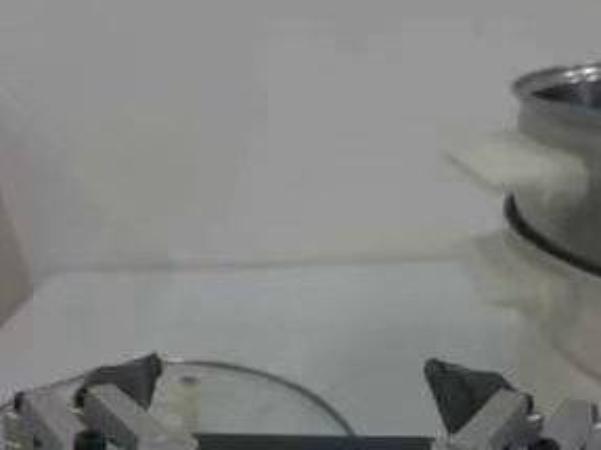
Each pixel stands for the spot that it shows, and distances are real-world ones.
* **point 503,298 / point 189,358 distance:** 29.4 centimeters
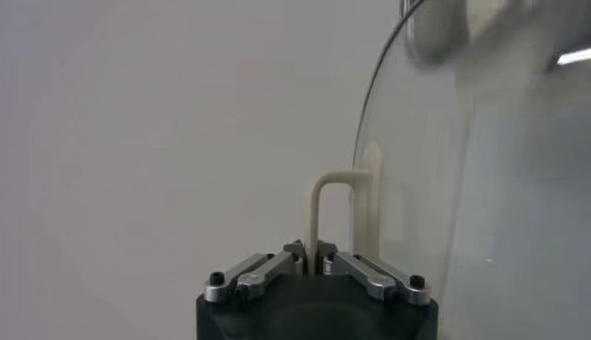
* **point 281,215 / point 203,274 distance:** 18.9 centimeters
